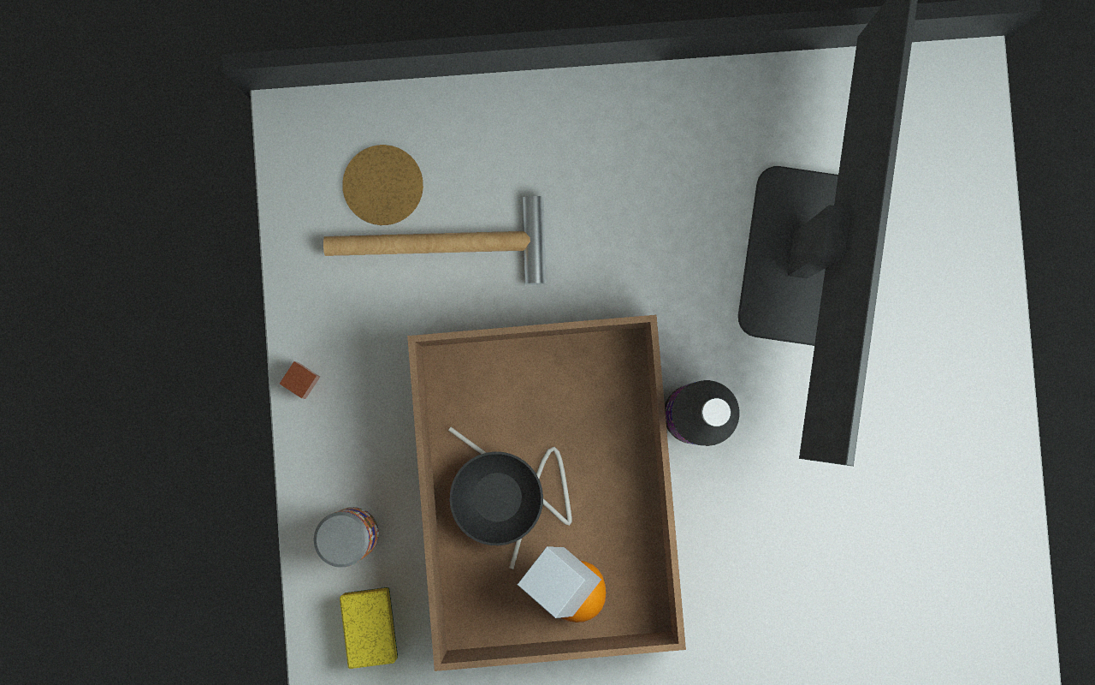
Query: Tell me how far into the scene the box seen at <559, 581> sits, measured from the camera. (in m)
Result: 1.93m from the camera.
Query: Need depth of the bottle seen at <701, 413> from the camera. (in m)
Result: Roughly 1.80m.
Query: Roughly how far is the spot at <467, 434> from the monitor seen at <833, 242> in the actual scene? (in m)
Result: Estimated: 0.55m.
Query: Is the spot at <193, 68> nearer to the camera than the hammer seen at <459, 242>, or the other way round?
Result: the hammer seen at <459, 242>
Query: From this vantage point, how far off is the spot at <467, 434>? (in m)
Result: Looks like 2.09m.
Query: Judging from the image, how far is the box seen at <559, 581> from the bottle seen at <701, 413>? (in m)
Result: About 0.29m apart.
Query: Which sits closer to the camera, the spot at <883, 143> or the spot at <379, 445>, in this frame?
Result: It looks like the spot at <883, 143> is nearer.
